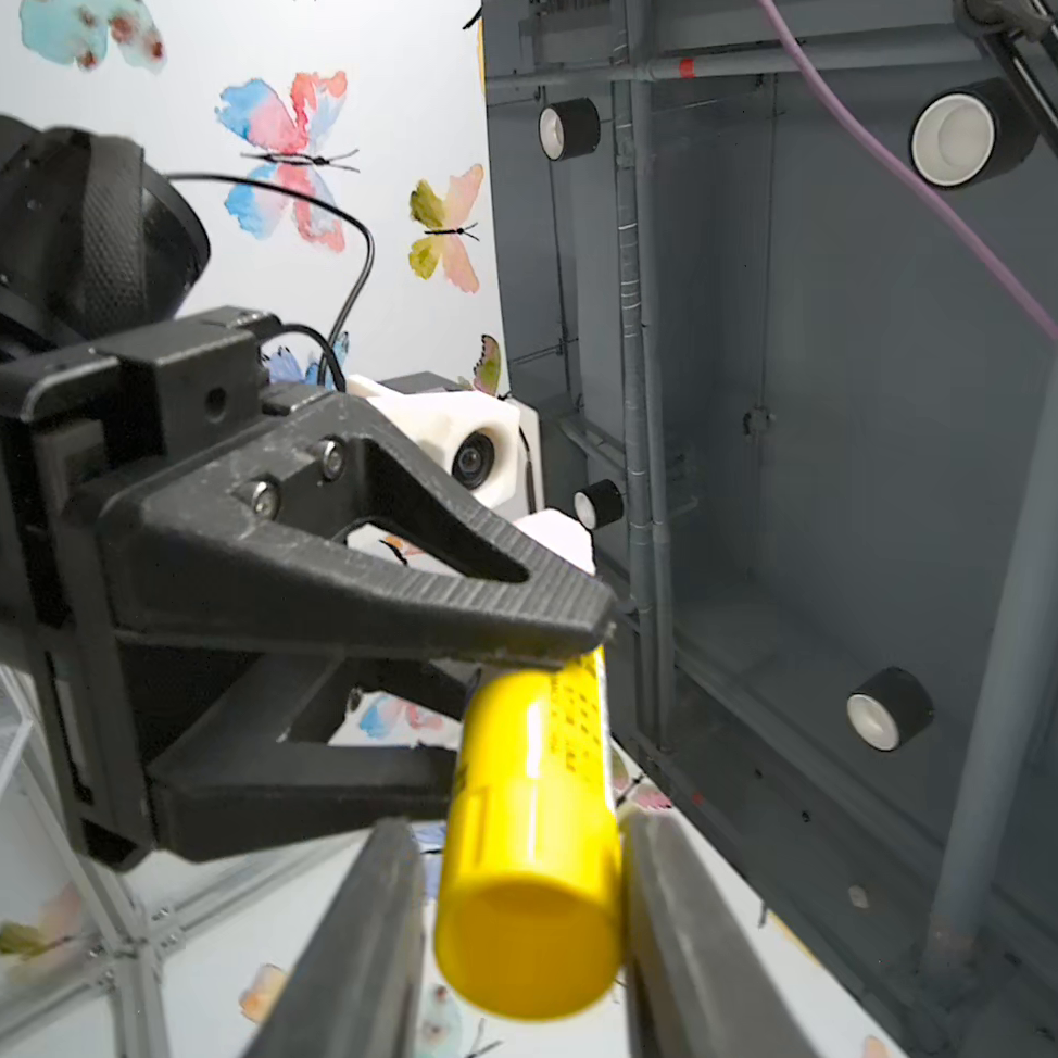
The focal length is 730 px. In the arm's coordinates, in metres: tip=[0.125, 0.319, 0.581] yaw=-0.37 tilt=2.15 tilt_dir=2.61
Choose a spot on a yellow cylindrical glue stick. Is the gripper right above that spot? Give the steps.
Yellow cylindrical glue stick: pixel (531, 858)
Spot straight below the gripper: (468, 894)
Error right in the image ≈ 0.005 m
Error up in the image ≈ -0.009 m (measured in the arm's xy plane; from this camera angle, the point appears above the landing spot)
Image right, in the arm's axes = (cos(yaw), sin(yaw)) = (cos(-0.37), sin(-0.37)) = (0.932, -0.362)
Image up, in the arm's axes = (-sin(yaw), cos(yaw)) = (0.362, 0.932)
Move = error right × image right + error up × image up = 0.005 × (0.932, -0.362) + (-0.009) × (0.362, 0.932) = (0.001, -0.010) m
New position = tip + move = (0.125, 0.319) + (0.001, -0.010) = (0.126, 0.309) m
Distance to move = √(0.001² + (-0.010)²) = 0.010 m
Lined up (within 0.02 m)? 0.010 < 0.02, so yes
